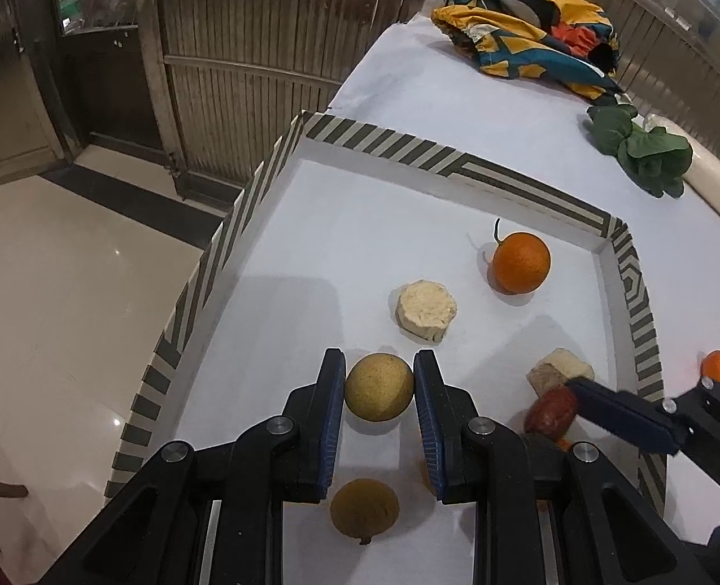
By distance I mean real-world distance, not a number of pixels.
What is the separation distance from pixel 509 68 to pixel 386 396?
0.393 m

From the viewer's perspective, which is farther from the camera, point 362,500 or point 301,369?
point 301,369

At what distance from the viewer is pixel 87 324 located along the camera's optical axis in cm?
86.2

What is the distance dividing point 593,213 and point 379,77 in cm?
24.0

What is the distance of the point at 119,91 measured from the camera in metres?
0.916

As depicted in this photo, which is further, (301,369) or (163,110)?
(163,110)

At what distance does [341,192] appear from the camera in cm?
19.6

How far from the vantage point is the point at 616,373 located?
162mm

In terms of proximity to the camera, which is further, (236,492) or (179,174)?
(179,174)

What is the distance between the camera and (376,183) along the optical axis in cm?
20.2

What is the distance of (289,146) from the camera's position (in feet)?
0.577

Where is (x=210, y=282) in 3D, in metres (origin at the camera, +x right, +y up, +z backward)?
(-0.061, 0.004, -0.133)

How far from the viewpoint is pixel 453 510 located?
122 millimetres

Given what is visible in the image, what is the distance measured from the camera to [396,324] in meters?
0.161

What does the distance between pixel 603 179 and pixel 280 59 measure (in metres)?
0.683

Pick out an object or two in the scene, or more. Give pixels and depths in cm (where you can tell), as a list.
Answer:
- white radish (715,181)
- round tan fruit (378,388): 11.2 cm
- striped-rim tray (438,158): 18.6 cm

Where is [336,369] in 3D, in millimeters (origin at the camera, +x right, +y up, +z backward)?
(-7, -24, -108)

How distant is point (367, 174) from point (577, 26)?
446mm
